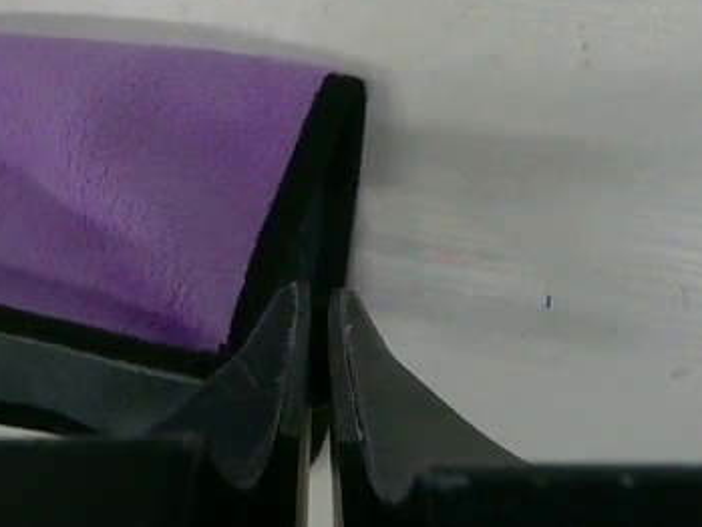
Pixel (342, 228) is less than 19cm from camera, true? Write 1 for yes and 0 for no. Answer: 0
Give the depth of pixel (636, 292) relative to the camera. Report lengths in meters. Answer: 0.238m.
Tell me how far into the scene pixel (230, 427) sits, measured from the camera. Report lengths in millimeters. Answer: Roughly 83mm.
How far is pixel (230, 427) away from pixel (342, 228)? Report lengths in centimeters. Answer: It's about 17.1cm.
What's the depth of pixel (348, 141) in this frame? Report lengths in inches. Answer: Somewhere near 9.5in.
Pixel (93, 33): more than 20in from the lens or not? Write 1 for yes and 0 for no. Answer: 0
